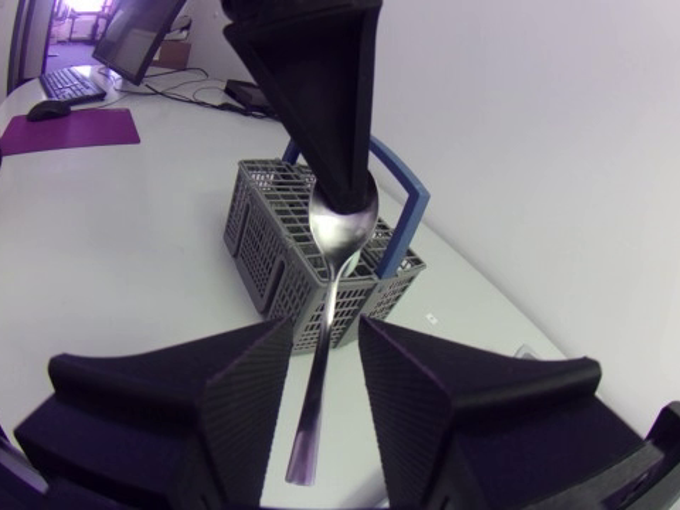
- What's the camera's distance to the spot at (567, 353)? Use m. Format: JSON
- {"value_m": 0.554}
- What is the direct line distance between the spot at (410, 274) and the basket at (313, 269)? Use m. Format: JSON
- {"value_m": 0.112}
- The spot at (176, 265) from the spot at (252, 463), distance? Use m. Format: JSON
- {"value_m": 0.345}
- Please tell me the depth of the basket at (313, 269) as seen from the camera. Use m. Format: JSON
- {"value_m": 0.268}
